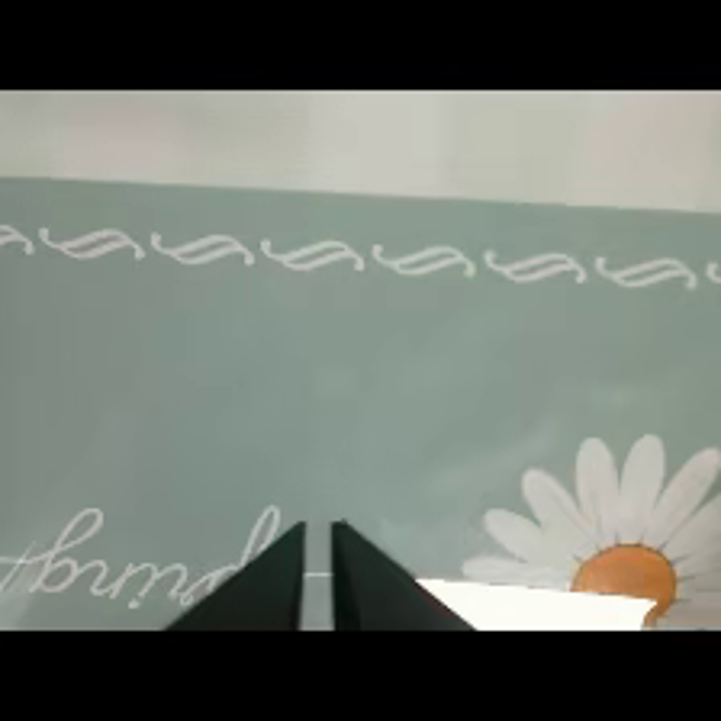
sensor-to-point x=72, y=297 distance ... 24.6cm.
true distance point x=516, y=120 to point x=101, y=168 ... 12.8cm.
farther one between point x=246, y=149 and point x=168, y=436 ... Point x=168, y=436.
